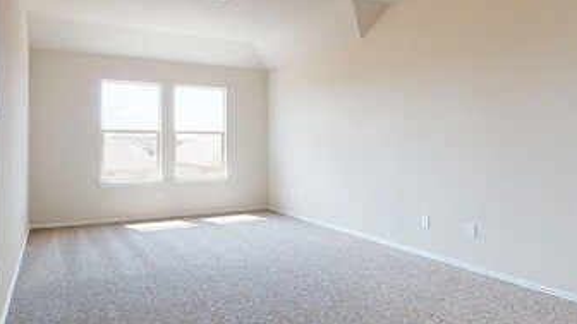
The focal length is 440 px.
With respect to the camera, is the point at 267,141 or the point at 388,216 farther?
the point at 267,141

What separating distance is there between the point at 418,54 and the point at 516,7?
1027mm

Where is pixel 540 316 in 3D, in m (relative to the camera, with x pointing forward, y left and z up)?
(2.94, -1.59, -0.98)

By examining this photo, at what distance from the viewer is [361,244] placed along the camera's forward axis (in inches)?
193

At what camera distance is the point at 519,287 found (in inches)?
139

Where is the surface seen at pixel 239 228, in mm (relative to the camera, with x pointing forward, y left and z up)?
(5614, 640, -843)

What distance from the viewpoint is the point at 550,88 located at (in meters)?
3.34

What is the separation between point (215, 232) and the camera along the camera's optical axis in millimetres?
5396

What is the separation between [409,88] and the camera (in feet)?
14.8

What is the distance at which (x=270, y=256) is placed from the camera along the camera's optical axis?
14.2 ft

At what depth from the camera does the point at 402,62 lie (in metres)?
4.58

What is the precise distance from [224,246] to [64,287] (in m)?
1.74

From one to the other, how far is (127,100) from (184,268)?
3239 mm

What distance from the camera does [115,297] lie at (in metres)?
3.13

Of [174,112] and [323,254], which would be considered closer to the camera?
[323,254]

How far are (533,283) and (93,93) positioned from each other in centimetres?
545

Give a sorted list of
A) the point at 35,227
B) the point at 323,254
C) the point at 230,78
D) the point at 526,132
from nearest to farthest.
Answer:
the point at 526,132
the point at 323,254
the point at 35,227
the point at 230,78

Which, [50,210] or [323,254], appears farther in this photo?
[50,210]

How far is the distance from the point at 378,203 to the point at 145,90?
369 centimetres

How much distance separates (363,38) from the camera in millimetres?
5022

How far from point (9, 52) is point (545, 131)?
12.8ft

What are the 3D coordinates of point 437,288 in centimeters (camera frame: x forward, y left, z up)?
(346, -112, -96)

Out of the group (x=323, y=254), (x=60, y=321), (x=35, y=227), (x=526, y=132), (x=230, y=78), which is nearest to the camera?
(x=60, y=321)
